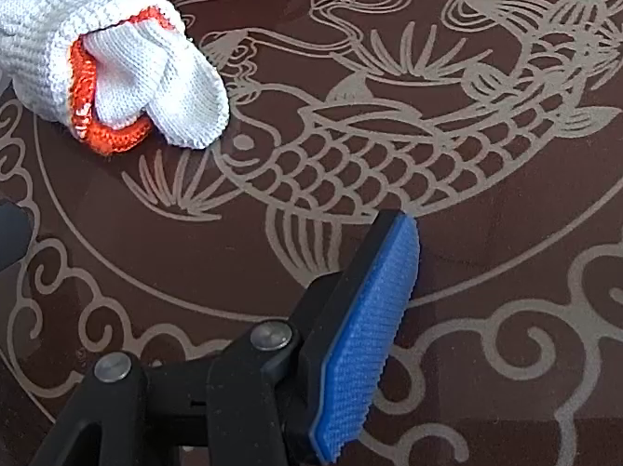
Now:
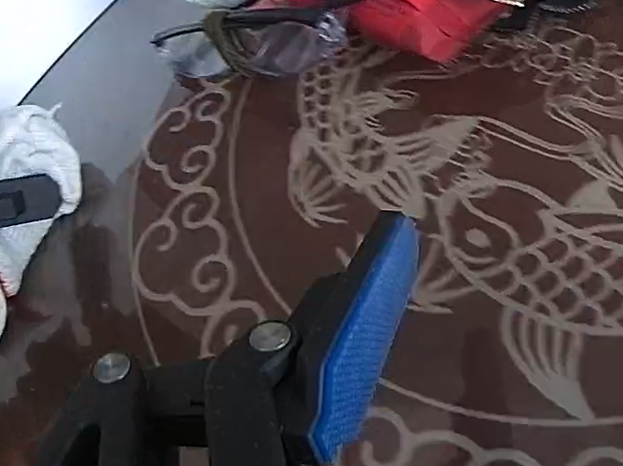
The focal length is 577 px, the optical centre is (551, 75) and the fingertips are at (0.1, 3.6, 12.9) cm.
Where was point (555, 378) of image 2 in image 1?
[317, 272]
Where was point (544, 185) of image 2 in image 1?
[305, 84]
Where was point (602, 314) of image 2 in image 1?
[359, 203]
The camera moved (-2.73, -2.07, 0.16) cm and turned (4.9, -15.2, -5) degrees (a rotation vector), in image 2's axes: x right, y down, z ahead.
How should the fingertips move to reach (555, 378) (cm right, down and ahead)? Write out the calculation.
Same point in image 1: (317, 272)
Lens distortion: too large to triangulate
Depth ≈ 13.0 cm
Right of the camera ≈ 0.1 cm
Down from the camera ≈ 7.6 cm
From the fingertips = (right, down, depth) - fingertips = (0.1, 7.6, 13.0) - (0.1, 3.6, 12.9) = (0.0, 4.0, 0.1) cm
Between the fingers? no
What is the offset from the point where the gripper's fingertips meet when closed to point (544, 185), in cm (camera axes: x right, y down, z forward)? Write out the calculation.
Same point in image 1: (305, 84)
Lens distortion: too large to triangulate
Depth ≈ 17.2 cm
Right of the camera = (x - centre x) × depth / focal length = (544 - 551) × 17.2 / 577 = -0.2 cm
Down from the camera = (y - centre y) × depth / focal length = (185 - 75) × 17.2 / 577 = 3.3 cm
From the fingertips = (right, down, depth) - fingertips = (-0.2, 3.3, 17.2) - (0.1, 3.6, 12.9) = (-0.3, -0.3, 4.3) cm
Between the fingers? no
